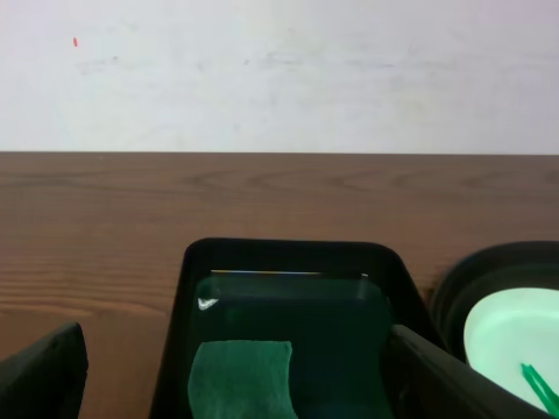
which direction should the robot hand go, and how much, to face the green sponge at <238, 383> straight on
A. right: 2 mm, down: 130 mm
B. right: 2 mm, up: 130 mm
A
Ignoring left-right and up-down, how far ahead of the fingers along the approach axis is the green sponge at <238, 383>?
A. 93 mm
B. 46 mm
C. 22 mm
A
